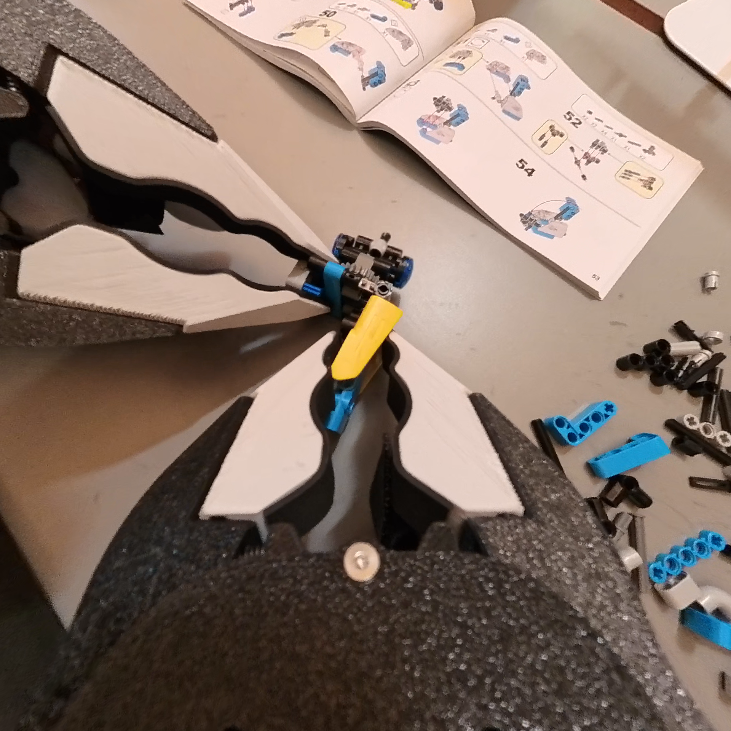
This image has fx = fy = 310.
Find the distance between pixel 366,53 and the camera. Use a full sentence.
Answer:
From the viewpoint of this photo, pixel 366,53 is 192 millimeters away.
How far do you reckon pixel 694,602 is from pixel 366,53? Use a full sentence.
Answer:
The straight-line distance between pixel 694,602 and pixel 366,53 is 332 millimeters.
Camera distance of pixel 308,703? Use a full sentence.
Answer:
From the lens, pixel 308,703 is about 38 millimeters away.
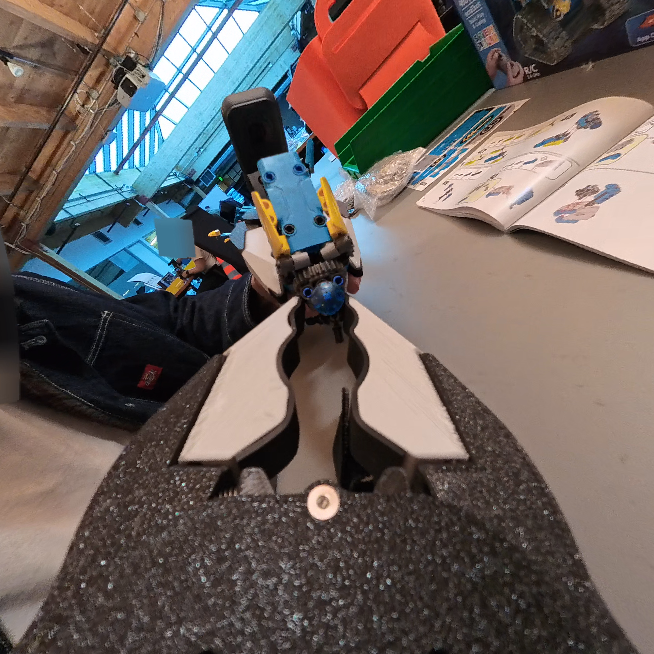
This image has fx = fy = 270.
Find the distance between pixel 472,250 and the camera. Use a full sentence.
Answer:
From the viewpoint of this photo, pixel 472,250 is 254 millimeters away.
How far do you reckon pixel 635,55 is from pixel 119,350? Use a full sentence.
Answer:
The straight-line distance between pixel 635,55 and pixel 119,350 is 665 millimeters.
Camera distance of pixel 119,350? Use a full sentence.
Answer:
From the lens, pixel 119,350 is about 368 millimeters away.
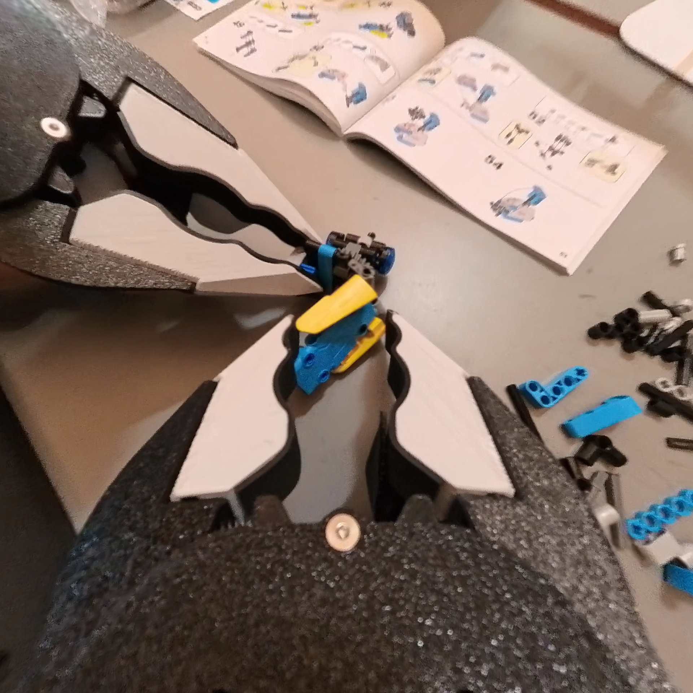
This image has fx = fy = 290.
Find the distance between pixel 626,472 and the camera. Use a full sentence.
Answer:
From the viewpoint of this photo, pixel 626,472 is 140 millimeters away.
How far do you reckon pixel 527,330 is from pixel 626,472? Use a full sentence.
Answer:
The straight-line distance between pixel 527,330 and pixel 626,472 is 81 millimeters.
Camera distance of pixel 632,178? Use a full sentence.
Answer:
From the lens, pixel 632,178 is about 192 millimeters away.
